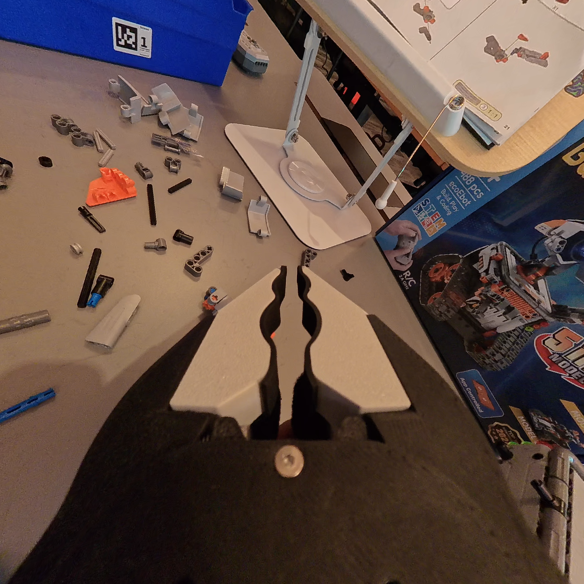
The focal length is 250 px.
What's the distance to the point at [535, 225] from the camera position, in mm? 241mm
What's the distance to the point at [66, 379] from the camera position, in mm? 142mm
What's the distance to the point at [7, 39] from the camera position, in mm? 235mm
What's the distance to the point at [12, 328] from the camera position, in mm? 138mm
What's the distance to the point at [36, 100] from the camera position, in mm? 219mm
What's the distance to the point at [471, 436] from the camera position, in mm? 58mm
